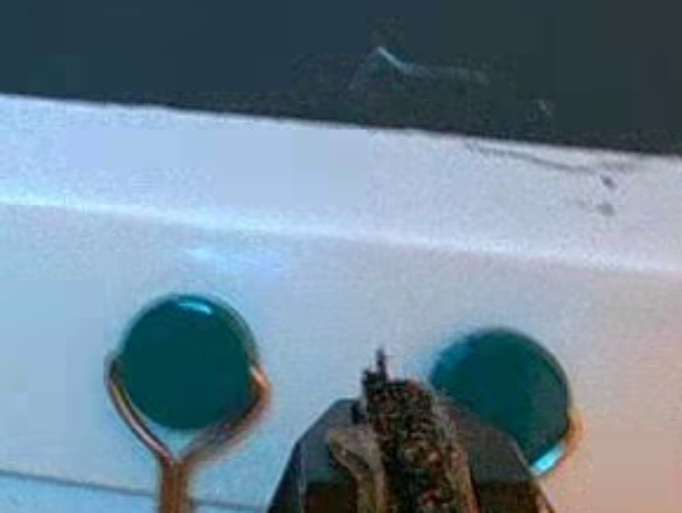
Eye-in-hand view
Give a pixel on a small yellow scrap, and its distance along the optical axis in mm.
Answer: small yellow scrap not found
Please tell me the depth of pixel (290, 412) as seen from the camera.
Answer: 123 millimeters
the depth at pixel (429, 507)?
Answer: 81 millimeters
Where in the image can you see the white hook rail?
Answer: (12, 201)
